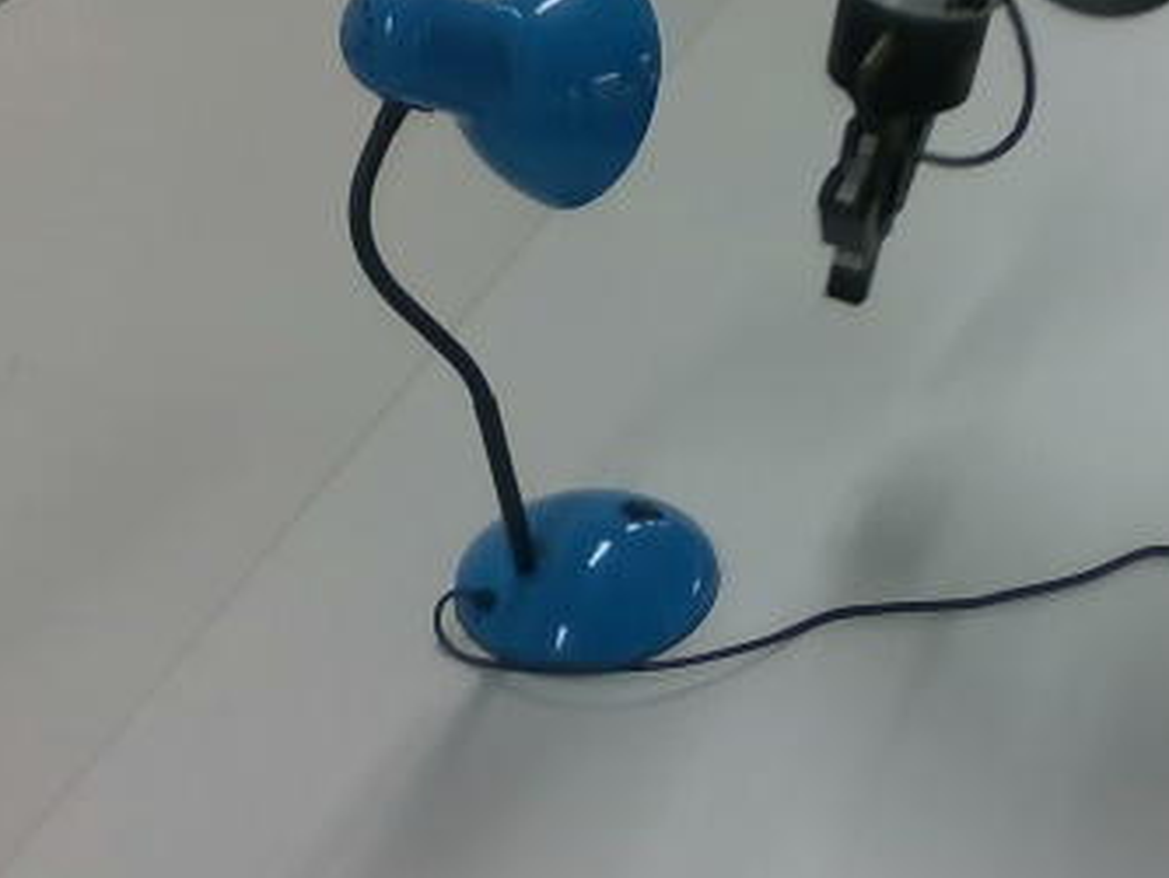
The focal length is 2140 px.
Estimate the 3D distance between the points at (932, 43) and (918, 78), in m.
0.019
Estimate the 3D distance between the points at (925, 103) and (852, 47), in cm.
4.4
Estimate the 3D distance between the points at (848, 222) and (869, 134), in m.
0.045
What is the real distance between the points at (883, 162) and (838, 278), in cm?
9.0
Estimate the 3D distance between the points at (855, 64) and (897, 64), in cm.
2.2
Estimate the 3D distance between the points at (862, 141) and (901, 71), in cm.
4.2
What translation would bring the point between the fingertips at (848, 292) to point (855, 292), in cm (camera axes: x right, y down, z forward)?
0.3, 0.1, -1.7
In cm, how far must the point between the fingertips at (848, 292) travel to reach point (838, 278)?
2.0
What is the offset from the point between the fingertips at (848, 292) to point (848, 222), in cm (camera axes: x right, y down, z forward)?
-0.5, -2.9, -7.9
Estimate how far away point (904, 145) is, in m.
1.057
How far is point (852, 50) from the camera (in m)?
1.026
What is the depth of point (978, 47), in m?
1.030
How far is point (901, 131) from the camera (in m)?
1.054
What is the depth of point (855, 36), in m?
1.021
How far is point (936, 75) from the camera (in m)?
1.020
